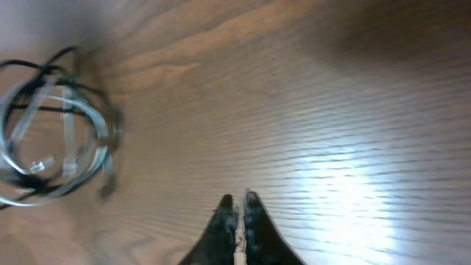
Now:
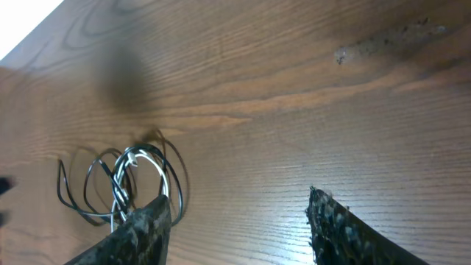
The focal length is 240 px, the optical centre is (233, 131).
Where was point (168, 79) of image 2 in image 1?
[90, 27]
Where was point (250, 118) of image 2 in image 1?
[198, 62]
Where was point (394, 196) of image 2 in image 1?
[415, 148]
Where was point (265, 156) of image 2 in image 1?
[227, 112]
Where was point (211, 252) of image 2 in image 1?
[192, 231]
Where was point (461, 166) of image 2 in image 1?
out of view
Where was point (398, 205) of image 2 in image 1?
[421, 160]
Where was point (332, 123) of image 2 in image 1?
[311, 47]
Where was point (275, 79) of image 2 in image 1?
out of view
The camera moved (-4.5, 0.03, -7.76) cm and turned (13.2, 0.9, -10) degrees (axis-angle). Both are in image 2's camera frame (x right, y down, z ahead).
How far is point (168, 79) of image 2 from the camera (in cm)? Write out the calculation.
Same point in image 1: (90, 27)
Lens distortion: small
With the camera's turn undone = (90, 27) rotated by (-13.2, -0.9, 10) degrees = (111, 66)
Shift in x = 111 − 168 = -57 px
Pixels from centre = 111 − 233 = -122 px
Depth = (focal length × move right − pixels from centre × move ahead) ÷ shift = (240 × (-4.5) − (-122) × (-7.76)) ÷ (-57) = (-1080 − 946.72) ÷ (-57) = -2026.72 ÷ (-57) = 35.6 cm
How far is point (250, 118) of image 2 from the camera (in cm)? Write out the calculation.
Same point in image 1: (198, 62)
Lens distortion: small
With the camera's turn undone = (198, 62) rotated by (-13.2, -0.9, 10) degrees = (203, 114)
Shift in x = 203 − 250 = -47 px
Pixels from centre = 203 − 233 = -30 px
Depth = (focal length × move right − pixels from centre × move ahead) ÷ shift = (240 × (-4.5) − (-30) × (-7.76)) ÷ (-47) = (-1080 − 232.8) ÷ (-47) = -1312.8 ÷ (-47) = 27.9 cm
